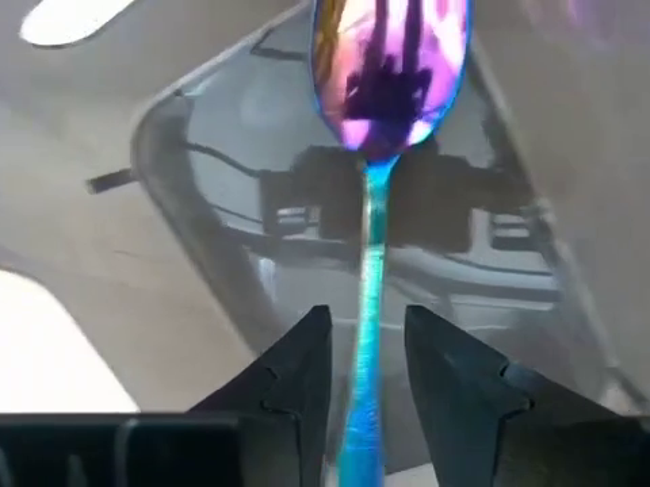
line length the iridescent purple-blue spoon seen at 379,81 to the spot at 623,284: 11.7 cm
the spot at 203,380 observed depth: 19.7 cm
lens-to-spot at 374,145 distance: 12.3 cm
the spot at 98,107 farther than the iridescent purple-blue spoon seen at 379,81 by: 5.3 cm
